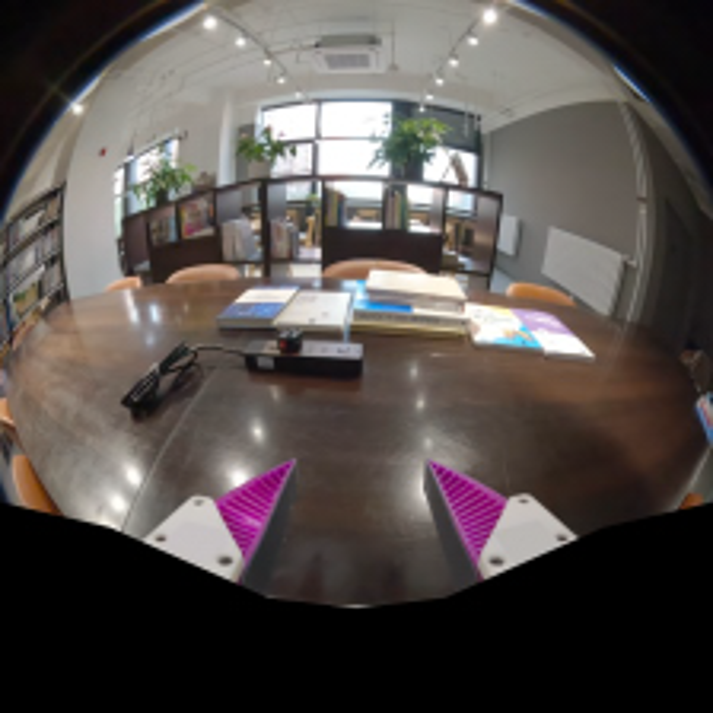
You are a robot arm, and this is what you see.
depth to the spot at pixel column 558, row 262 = 279.8 cm.
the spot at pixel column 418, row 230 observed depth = 160.4 cm.
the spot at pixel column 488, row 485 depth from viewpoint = 29.7 cm.
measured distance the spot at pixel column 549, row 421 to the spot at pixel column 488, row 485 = 19.4 cm.
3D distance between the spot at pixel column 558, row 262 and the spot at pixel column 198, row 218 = 407.6 cm.
